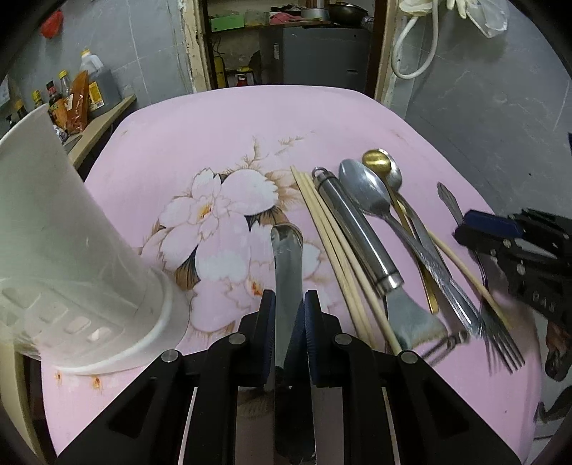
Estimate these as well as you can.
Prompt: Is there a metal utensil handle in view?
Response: yes

